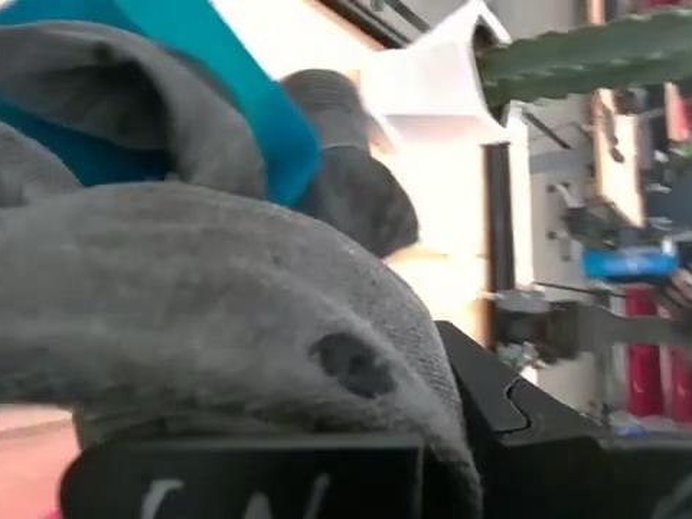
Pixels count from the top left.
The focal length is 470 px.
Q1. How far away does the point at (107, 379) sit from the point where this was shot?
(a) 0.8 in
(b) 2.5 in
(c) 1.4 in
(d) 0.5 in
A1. (b) 2.5 in

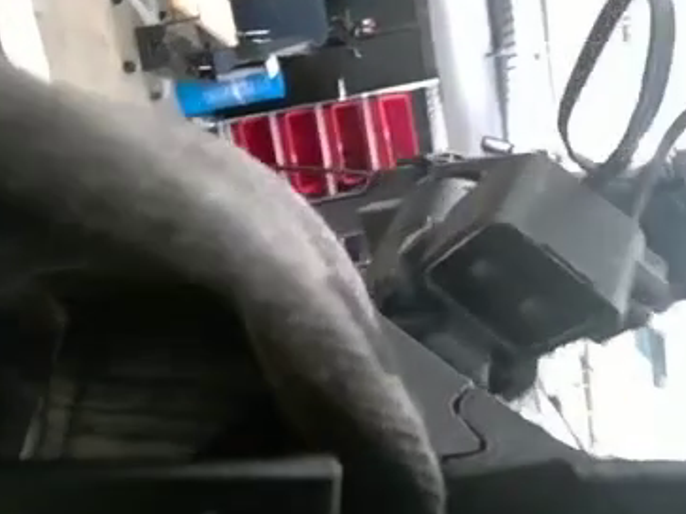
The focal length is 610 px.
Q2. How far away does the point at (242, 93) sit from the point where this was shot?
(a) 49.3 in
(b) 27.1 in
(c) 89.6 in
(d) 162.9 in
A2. (d) 162.9 in

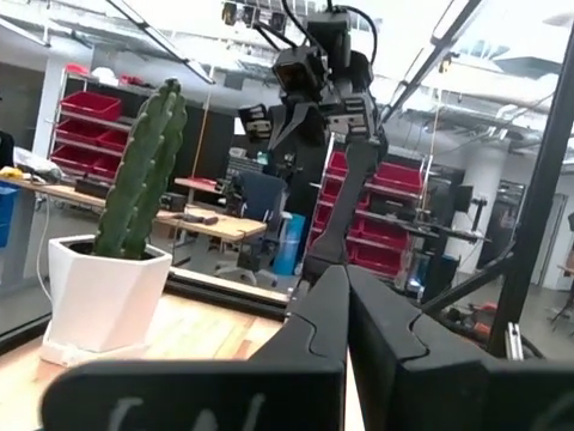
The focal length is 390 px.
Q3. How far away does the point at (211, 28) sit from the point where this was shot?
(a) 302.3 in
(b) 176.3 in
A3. (b) 176.3 in

